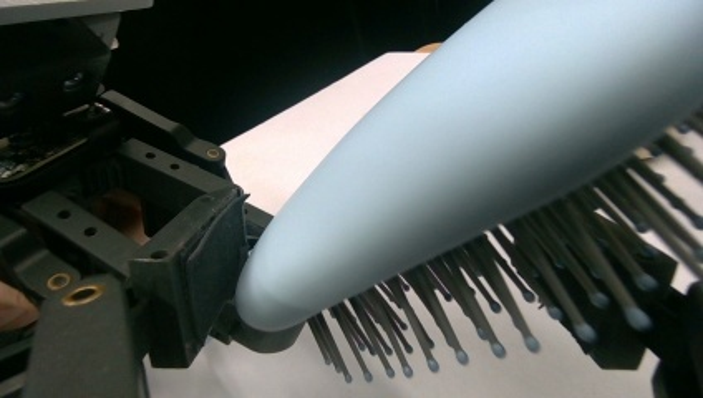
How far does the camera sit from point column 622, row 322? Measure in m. 0.079
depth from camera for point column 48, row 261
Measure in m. 0.082
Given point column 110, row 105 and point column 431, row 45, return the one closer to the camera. point column 110, row 105
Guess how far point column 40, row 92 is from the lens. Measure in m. 0.093
